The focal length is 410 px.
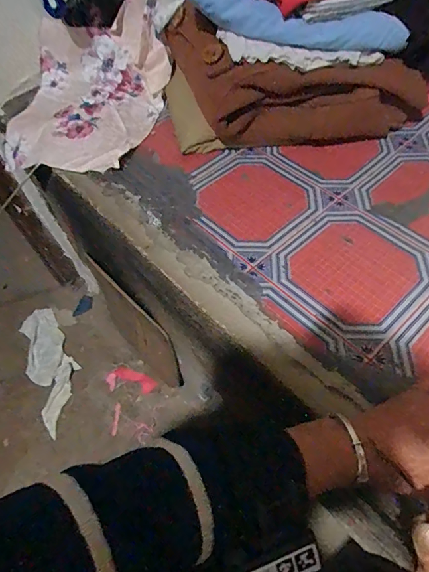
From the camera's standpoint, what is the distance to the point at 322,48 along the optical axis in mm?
535

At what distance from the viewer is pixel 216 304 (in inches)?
18.43

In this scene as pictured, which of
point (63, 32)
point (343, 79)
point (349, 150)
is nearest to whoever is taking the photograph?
point (343, 79)

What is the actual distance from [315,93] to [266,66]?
3.42 inches

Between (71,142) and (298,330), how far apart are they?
0.46 metres

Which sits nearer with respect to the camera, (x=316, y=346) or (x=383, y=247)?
(x=316, y=346)

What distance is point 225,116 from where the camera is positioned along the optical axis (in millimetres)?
561

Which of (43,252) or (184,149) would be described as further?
(43,252)

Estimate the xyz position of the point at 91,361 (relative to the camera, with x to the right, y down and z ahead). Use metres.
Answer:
(-0.321, 0.199, 1.085)

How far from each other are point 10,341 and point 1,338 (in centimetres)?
4.3

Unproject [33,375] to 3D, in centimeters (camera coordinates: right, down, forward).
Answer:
(-48.6, 24.1, 111.4)

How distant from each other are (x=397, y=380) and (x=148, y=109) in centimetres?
56.6

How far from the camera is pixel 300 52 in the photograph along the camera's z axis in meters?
0.52

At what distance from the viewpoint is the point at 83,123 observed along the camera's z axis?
0.65 meters

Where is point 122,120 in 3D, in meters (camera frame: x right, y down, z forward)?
(-0.148, -0.266, 0.661)

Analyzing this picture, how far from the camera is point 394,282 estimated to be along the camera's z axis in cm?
46.5

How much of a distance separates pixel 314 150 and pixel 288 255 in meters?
0.22

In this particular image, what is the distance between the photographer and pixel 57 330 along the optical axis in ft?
3.78

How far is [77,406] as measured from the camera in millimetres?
1056

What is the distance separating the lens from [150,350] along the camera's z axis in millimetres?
1044

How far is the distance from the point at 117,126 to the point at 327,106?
32.3cm

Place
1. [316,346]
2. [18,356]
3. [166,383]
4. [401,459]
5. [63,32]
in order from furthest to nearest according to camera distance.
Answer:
[18,356], [166,383], [63,32], [316,346], [401,459]

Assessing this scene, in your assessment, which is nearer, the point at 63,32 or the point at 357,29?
the point at 357,29
